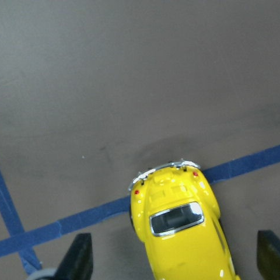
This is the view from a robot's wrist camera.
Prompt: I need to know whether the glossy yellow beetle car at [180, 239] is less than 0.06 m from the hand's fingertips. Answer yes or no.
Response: Yes

